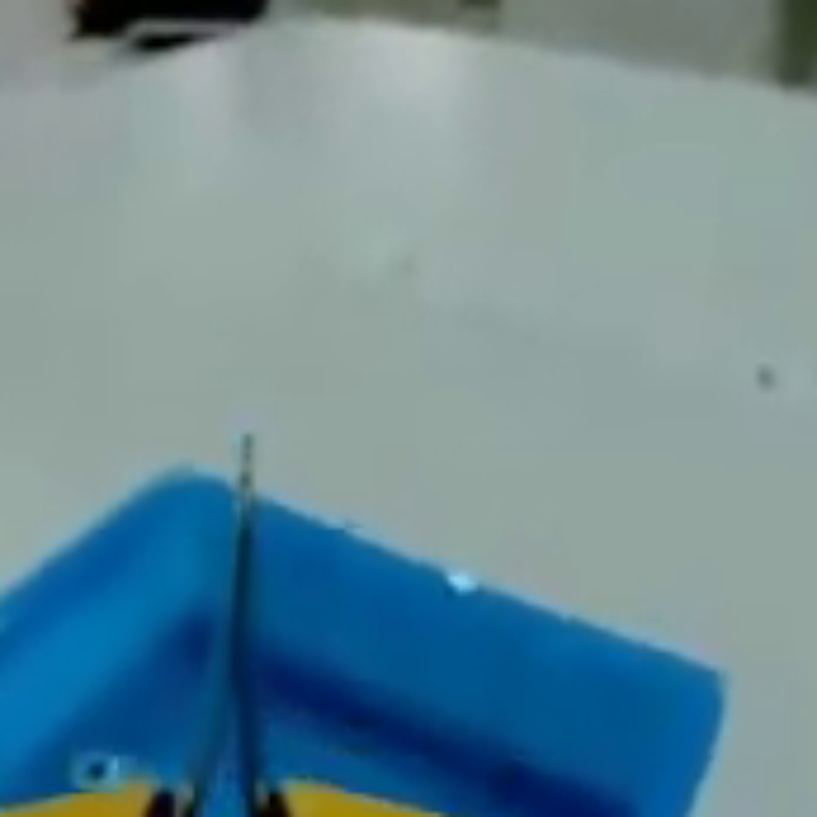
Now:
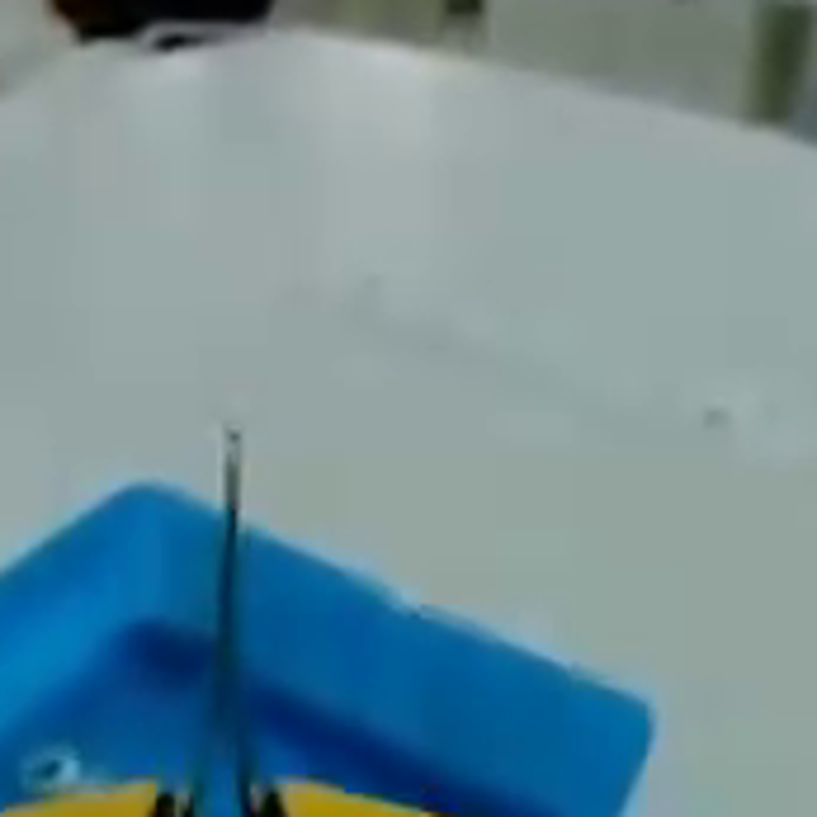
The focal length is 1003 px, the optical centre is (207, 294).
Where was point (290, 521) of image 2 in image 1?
[339, 507]
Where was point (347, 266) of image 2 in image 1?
[379, 247]
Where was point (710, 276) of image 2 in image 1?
[747, 239]
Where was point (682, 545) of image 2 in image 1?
[737, 511]
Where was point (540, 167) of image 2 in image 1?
[568, 140]
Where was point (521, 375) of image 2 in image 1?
[563, 347]
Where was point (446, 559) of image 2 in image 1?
[496, 537]
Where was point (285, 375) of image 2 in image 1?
[322, 359]
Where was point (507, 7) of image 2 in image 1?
out of view
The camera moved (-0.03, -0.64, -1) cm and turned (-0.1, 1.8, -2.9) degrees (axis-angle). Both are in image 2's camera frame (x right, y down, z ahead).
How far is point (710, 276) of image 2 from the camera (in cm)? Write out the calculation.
In image 1: (747, 239)
Lens distortion: too large to triangulate
Depth ≈ 56.3 cm
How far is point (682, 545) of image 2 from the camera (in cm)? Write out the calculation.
In image 1: (737, 511)
Lens distortion: too large to triangulate
Depth ≈ 34.8 cm
